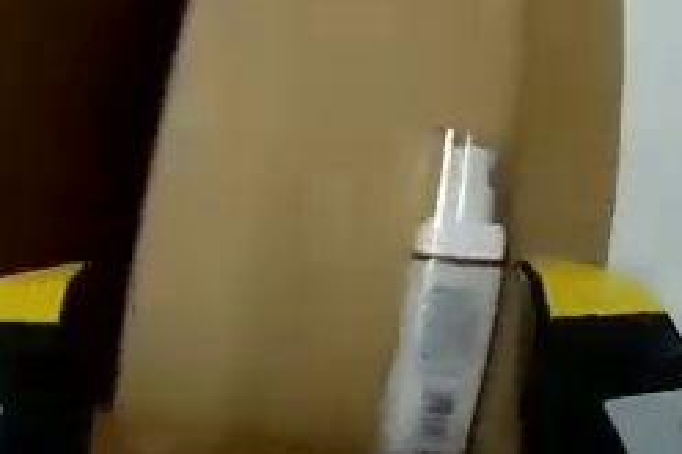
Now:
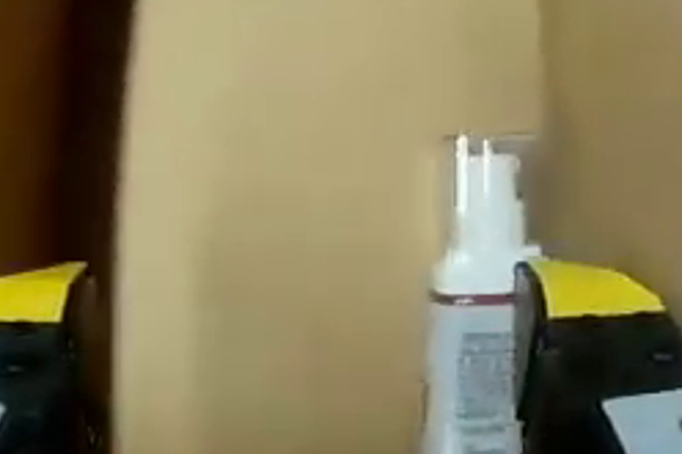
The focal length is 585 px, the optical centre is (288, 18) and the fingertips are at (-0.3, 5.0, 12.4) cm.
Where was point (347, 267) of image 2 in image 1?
[342, 224]
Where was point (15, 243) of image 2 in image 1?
[60, 190]
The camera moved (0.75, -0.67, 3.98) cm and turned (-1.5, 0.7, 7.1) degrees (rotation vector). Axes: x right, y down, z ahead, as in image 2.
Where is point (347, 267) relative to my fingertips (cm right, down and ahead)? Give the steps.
In image 1: (342, 224)
Lens distortion: too large to triangulate
Depth by eye: about 15.2 cm
Right of the camera: about 1.6 cm
Down from the camera: about 6.9 cm
From the fingertips = (right, down, depth) - fingertips = (1.6, 6.9, 15.2) - (-0.3, 5.0, 12.4) = (1.9, 1.9, 2.8) cm
Would closing now pinch that exact spot? no
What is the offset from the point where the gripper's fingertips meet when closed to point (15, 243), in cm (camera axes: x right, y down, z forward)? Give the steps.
In image 1: (60, 190)
Lens distortion: too large to triangulate
Depth by eye: about 14.4 cm
Right of the camera: about -7.8 cm
Down from the camera: about 6.4 cm
From the fingertips = (right, down, depth) - fingertips = (-7.8, 6.4, 14.4) - (-0.3, 5.0, 12.4) = (-7.5, 1.4, 2.0) cm
Would closing now pinch that exact spot? no
